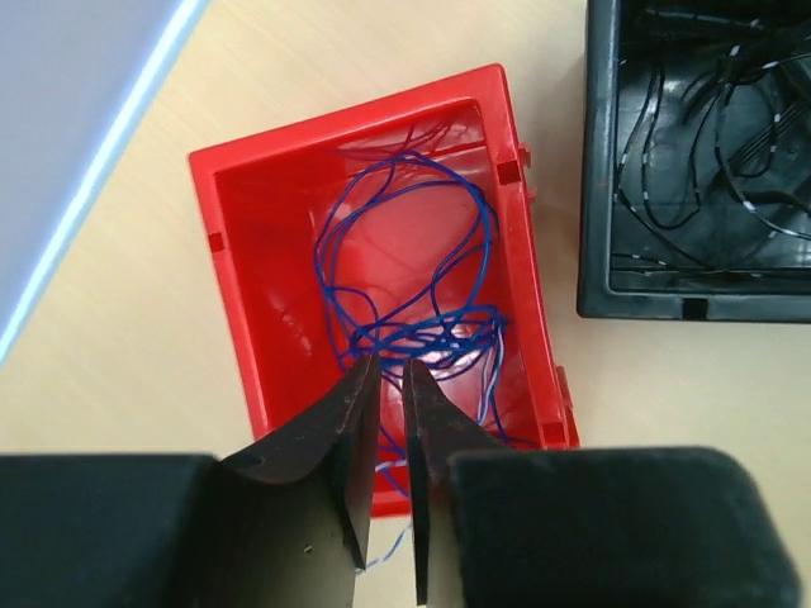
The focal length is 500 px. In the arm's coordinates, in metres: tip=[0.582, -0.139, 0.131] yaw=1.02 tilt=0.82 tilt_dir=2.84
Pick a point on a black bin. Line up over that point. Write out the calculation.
Black bin: at (679, 167)
Where the gripper would land: (447, 325)
Offset right in the picture ~ 0.102 m
Offset up in the picture ~ 0.071 m
Picture right, in the arm's axes = (cos(yaw), sin(yaw)) = (cos(1.02), sin(1.02)) = (0.523, 0.852)
Picture up, in the arm's axes = (-sin(yaw), cos(yaw)) = (-0.852, 0.523)
Move = offset right * picture right + offset up * picture up = 0.102 * (0.523, 0.852) + 0.071 * (-0.852, 0.523) = (-0.007, 0.124) m
Goal = tip + move = (0.582, -0.139) + (-0.007, 0.124) = (0.575, -0.015) m
Distance to move = sqrt((-0.007)**2 + 0.124**2) = 0.124 m
Lined up before the move (within 0.02 m)? 0.124 >= 0.02, so no
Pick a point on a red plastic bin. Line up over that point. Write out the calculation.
Red plastic bin: at (269, 186)
Where the gripper would land: (447, 325)
Offset right in the picture ~ -0.067 m
Offset up in the picture ~ 0.063 m
Picture right, in the arm's axes = (cos(yaw), sin(yaw)) = (cos(1.02), sin(1.02)) = (0.523, 0.852)
Picture up, in the arm's axes = (-sin(yaw), cos(yaw)) = (-0.852, 0.523)
Move = offset right * picture right + offset up * picture up = -0.067 * (0.523, 0.852) + 0.063 * (-0.852, 0.523) = (-0.089, -0.024) m
Goal = tip + move = (0.582, -0.139) + (-0.089, -0.024) = (0.493, -0.163) m
Distance to move = sqrt((-0.089)**2 + (-0.024)**2) = 0.092 m
Lined up before the move (within 0.02 m)? 0.092 >= 0.02, so no
